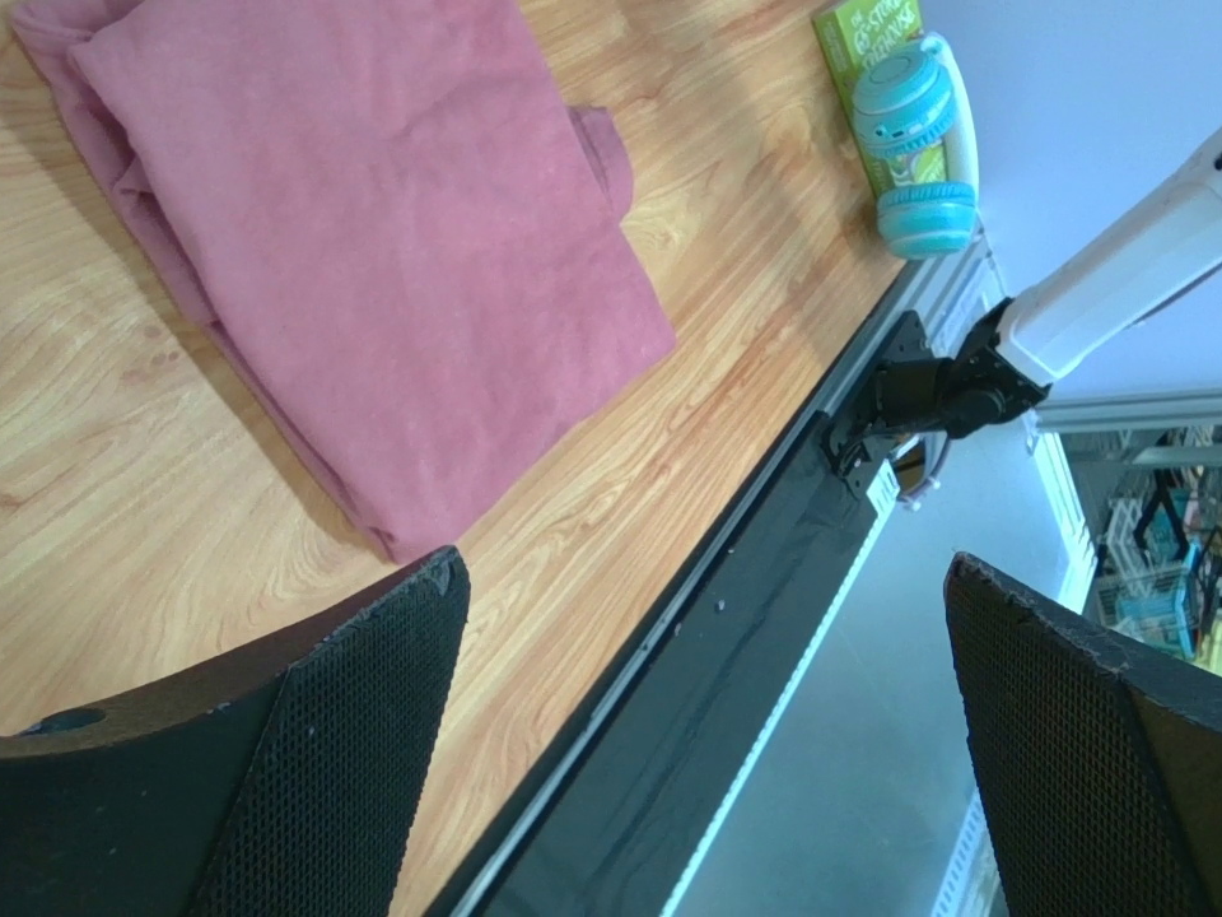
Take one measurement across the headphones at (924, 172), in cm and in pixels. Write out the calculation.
Real span ≈ 16.3 cm
Edge pixels: (895, 50), (944, 254)
Span in pixels = √((944 - 895)² + (254 - 50)²) = 210 px
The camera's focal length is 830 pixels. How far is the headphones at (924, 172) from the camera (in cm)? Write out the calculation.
Distance from the camera = focal length · real span / span in pixels = 830 · 16.3 / 210 = 64.4 cm
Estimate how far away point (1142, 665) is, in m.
0.093
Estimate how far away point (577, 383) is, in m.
0.457
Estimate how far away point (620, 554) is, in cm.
50.3
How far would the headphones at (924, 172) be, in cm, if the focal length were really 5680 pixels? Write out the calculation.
Distance from the camera = focal length · real span / span in pixels = 5680 · 16.3 / 210 = 440.9 cm
